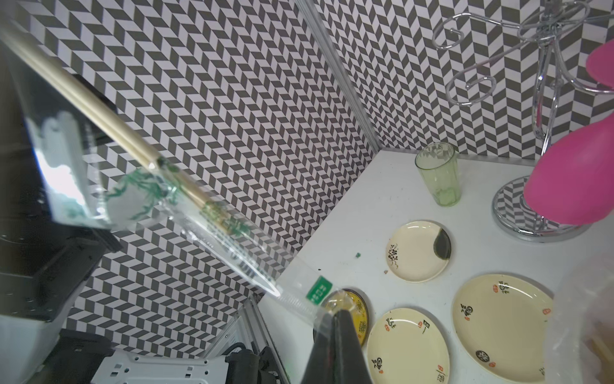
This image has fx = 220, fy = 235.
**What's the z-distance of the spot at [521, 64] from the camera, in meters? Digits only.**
0.424

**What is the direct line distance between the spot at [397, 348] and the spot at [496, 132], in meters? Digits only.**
0.548

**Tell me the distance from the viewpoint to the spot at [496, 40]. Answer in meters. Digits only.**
0.432

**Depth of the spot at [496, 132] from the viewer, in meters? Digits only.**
0.551

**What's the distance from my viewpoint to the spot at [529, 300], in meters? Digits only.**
0.393

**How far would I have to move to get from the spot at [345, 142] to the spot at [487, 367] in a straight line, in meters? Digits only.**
0.698

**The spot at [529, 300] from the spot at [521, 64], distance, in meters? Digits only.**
0.425

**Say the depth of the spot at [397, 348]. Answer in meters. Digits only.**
0.450

